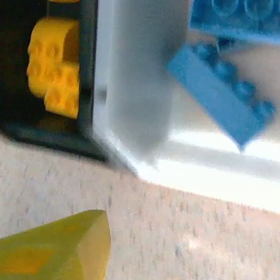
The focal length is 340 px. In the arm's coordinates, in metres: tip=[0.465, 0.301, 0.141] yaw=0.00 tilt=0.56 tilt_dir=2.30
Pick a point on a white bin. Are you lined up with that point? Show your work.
White bin: at (137, 21)
Spot straight below the gripper: (262, 156)
Gap right in the picture ~ -0.054 m
Gap up in the picture ~ 0.070 m
Picture right, in the arm's axes = (cos(yaw), sin(yaw)) = (cos(0.00), sin(0.00)) = (1.000, 0.000)
Picture up, in the arm's axes = (-sin(yaw), cos(yaw)) = (0.000, 1.000)
Move = gap right * picture right + gap up * picture up = -0.054 * (1.000, 0.000) + 0.070 * (0.000, 1.000) = (-0.054, 0.070) m
Goal = tip + move = (0.465, 0.301) + (-0.054, 0.070) = (0.411, 0.371) m
Length of the move = sqrt((-0.054)**2 + 0.070**2) = 0.088 m
Lined up (within 0.02 m)? 0.088 >= 0.02, so no
